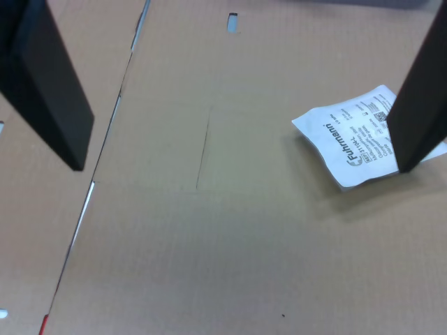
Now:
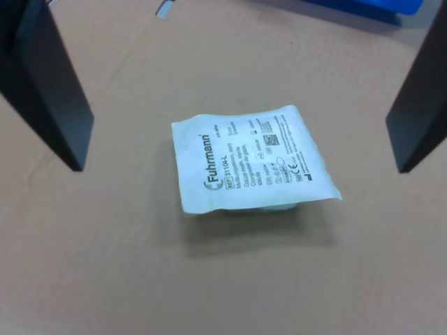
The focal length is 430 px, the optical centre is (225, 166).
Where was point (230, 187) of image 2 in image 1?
[368, 160]
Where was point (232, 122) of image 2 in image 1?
[342, 109]
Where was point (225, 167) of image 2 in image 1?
[358, 146]
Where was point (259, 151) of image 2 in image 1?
[376, 127]
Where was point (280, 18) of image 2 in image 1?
[329, 12]
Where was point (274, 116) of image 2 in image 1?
[374, 97]
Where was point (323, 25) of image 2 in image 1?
[366, 11]
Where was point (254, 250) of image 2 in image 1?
[391, 207]
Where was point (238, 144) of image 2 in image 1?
[358, 125]
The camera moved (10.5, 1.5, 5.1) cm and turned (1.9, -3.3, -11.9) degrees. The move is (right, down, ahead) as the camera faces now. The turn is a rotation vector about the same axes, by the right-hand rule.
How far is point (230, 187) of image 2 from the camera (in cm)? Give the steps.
Same point in image 1: (368, 160)
Lens distortion: small
With the camera's turn undone = (368, 160) rotated by (-1.9, 3.3, 11.9) degrees = (393, 207)
Shift in x = 393 - 230 = 163 px
Pixels from centre = 393 - 225 = 168 px
Depth = (focal length * move right - pixels from centre * move ahead) / shift = (430 * 10.5 - 168 * 5.1) / 163 = (4515 - 856.8) / 163 = 3658.2 / 163 = 22.4 cm
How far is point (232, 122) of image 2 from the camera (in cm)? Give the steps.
Same point in image 1: (342, 109)
Lens distortion: small
With the camera's turn undone = (342, 109) rotated by (-1.9, 3.3, 11.9) degrees = (376, 151)
Shift in x = 376 - 232 = 144 px
Pixels from centre = 376 - 225 = 151 px
Depth = (focal length * move right - pixels from centre * move ahead) / shift = (430 * 10.5 - 151 * 5.1) / 144 = (4515 - 770.1) / 144 = 3744.9 / 144 = 26.0 cm
